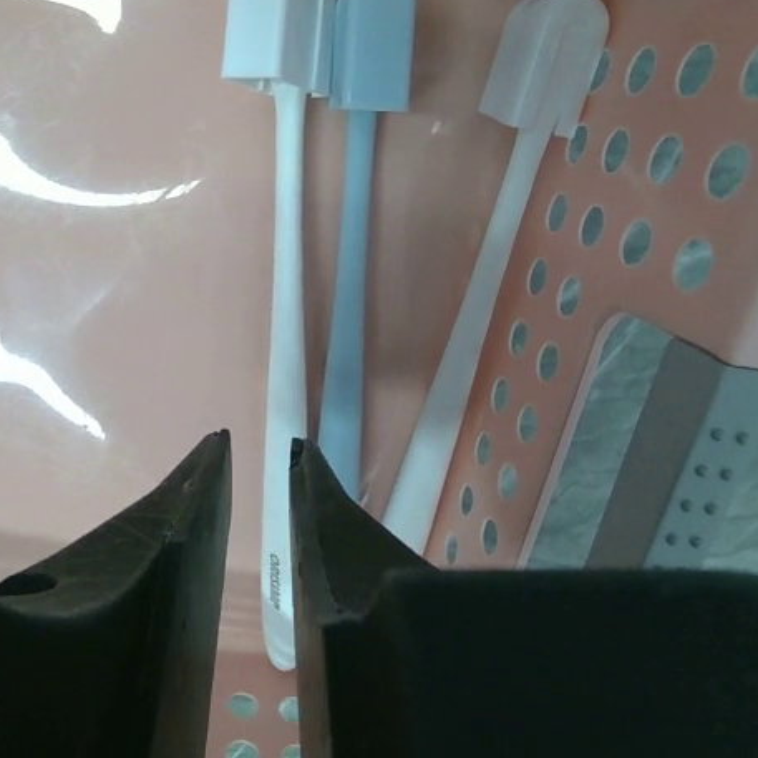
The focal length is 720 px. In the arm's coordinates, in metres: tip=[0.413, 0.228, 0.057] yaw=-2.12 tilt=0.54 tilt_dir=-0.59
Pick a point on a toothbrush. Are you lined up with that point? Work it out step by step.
Toothbrush: at (558, 24)
Going straight down, the gripper lands at: (259, 379)
Error right in the image ≈ 0.061 m
Error up in the image ≈ 0.083 m
Image right, in the arm's axes = (cos(yaw), sin(yaw)) = (cos(-2.12), sin(-2.12)) = (-0.522, -0.853)
Image up, in the arm's axes = (-sin(yaw), cos(yaw)) = (0.853, -0.522)
Move = error right × image right + error up × image up = 0.061 × (-0.522, -0.853) + 0.083 × (0.853, -0.522) = (0.039, -0.095) m
Goal = tip + move = (0.413, 0.228) + (0.039, -0.095) = (0.452, 0.133) m
Length of the move = √(0.039² + (-0.095)²) = 0.103 m
Lined up (within 0.02 m)? 0.103 ≥ 0.02, so no
